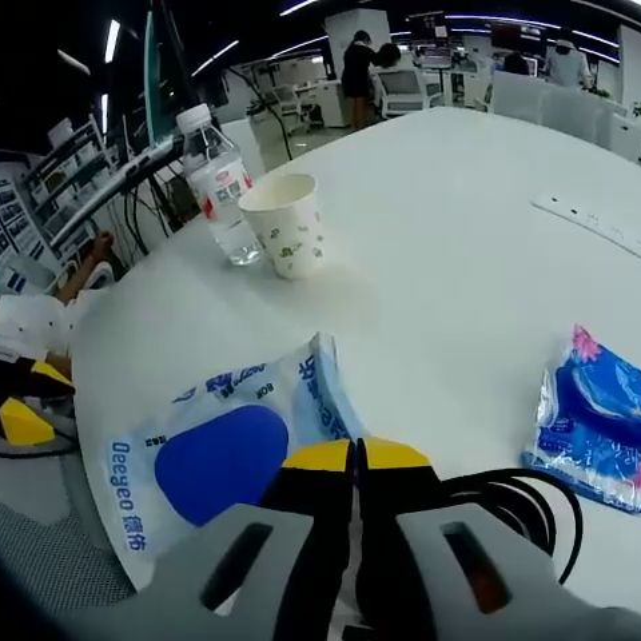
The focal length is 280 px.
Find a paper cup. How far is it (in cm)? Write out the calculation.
Pixel: (283, 194)
Edge pixels: (255, 233), (321, 221)
Apparent span = √((321 - 255)² + (233 - 221)²) = 67 px
Actual span ≈ 5.5 cm
Distance = focal length · actual span / apparent span = 280 · 5.5 / 67 = 23.0 cm
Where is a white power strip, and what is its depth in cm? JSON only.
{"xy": [550, 203], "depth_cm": 27.8}
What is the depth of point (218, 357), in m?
0.215
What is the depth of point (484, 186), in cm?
32.2
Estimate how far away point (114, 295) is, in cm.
33.0
